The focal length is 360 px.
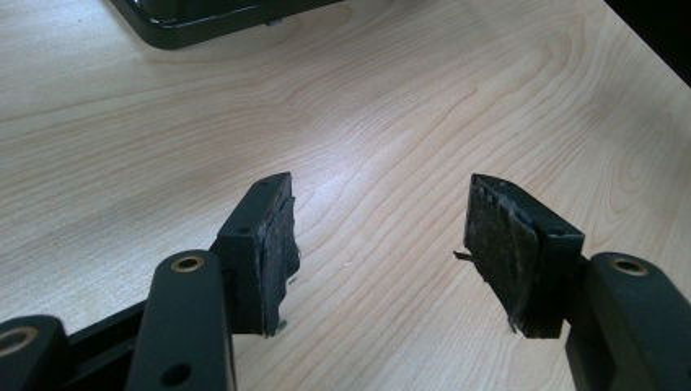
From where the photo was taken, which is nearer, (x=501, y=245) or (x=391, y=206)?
(x=501, y=245)

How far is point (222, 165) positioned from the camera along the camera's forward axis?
0.154 meters

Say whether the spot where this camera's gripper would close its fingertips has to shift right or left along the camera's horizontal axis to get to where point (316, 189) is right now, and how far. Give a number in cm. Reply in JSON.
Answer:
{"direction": "left", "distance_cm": 2.3}

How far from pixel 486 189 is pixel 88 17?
0.610ft

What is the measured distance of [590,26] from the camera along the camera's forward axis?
15.02 inches

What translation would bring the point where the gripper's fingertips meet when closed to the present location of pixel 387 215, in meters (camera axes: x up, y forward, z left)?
(-0.008, 0.064, -0.011)

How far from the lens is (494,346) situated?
168mm

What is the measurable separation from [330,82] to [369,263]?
0.104 metres

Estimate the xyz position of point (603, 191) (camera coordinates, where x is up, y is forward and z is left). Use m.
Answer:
(0.003, 0.258, -0.190)

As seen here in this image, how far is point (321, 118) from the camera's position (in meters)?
0.186

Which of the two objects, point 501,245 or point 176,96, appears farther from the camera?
point 176,96

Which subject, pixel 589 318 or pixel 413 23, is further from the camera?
pixel 413 23

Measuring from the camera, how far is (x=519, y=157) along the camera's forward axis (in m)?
0.237

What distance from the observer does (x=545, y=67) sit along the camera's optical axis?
0.996 feet

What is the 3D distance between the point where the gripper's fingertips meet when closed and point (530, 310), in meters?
0.052

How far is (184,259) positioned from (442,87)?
21.1 centimetres

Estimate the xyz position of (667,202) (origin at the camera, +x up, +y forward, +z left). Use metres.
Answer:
(-0.006, 0.286, -0.262)

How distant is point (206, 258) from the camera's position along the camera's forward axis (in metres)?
0.069

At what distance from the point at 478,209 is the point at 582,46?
0.357m

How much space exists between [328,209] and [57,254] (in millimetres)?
102

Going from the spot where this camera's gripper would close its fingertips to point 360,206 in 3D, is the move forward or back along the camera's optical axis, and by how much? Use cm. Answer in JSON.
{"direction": "forward", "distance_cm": 6.1}

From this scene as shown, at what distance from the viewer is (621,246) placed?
0.238m

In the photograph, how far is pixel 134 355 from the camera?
1.89 inches

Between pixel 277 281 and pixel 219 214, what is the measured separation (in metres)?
0.069

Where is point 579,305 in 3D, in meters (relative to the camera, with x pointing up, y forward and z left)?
(-0.022, 0.070, -0.047)

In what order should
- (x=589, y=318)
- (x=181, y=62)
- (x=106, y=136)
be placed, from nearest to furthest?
(x=589, y=318)
(x=106, y=136)
(x=181, y=62)

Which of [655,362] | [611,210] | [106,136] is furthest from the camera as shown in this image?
[611,210]
